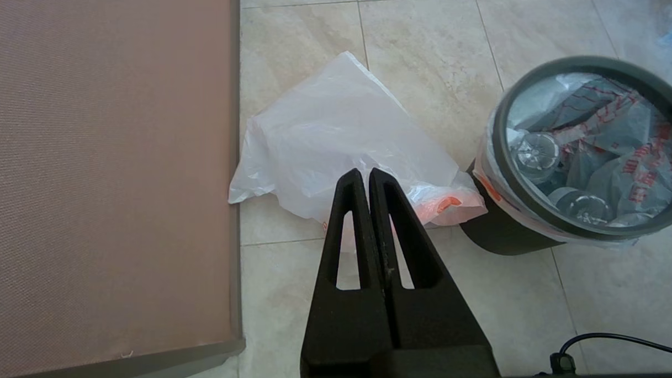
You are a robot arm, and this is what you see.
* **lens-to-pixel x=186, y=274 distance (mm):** 453
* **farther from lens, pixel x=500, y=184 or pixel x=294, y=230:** pixel x=294, y=230
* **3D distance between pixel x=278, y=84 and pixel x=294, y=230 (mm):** 352
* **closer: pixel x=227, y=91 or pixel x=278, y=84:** pixel x=227, y=91
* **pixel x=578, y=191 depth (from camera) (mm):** 532
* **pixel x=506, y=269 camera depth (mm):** 685
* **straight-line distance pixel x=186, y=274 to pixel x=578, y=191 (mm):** 561
